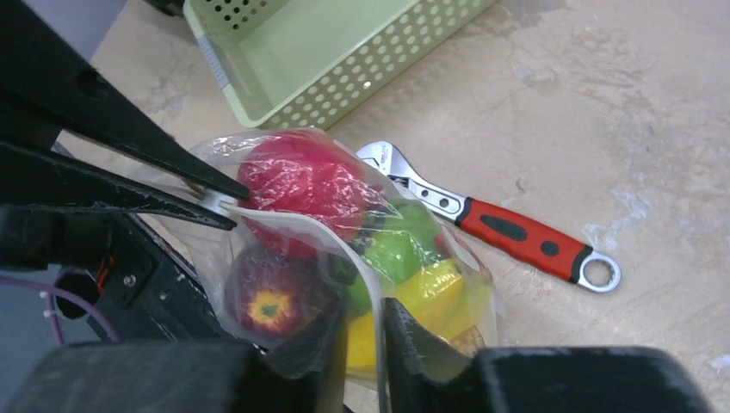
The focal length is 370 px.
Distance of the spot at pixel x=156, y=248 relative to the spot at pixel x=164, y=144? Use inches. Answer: 15.0 inches
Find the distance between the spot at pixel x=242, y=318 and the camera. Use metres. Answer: 0.214 metres
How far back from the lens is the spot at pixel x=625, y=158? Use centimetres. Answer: 31.2 centimetres
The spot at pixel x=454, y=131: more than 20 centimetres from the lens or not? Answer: Yes
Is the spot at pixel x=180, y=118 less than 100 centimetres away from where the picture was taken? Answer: Yes
